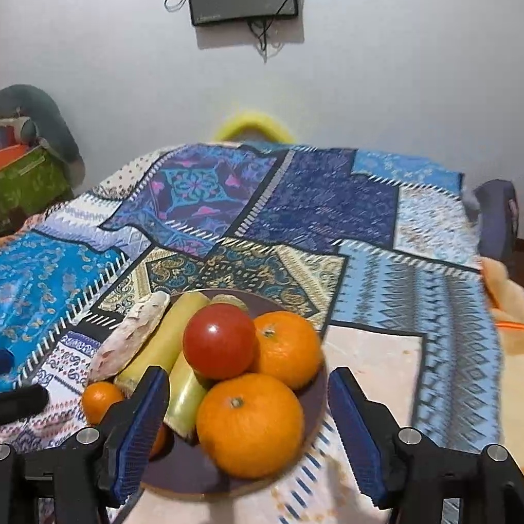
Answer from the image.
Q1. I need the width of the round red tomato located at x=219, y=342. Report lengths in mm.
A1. 46 mm

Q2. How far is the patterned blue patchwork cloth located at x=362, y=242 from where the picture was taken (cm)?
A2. 37.6 cm

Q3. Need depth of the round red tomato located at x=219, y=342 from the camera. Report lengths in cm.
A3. 18.7 cm

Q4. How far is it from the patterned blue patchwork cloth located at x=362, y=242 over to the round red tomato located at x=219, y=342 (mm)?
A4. 266 mm

